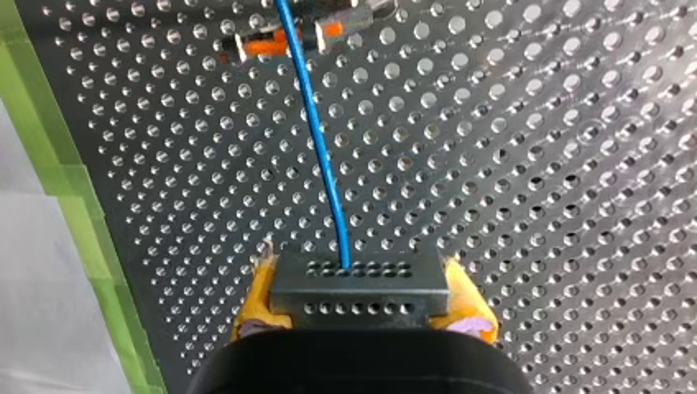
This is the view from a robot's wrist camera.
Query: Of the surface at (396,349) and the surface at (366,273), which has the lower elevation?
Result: surface at (366,273)
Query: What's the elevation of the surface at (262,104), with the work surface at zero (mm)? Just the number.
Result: 0
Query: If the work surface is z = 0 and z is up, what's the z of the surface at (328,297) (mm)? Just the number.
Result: 217
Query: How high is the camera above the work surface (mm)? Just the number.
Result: 302
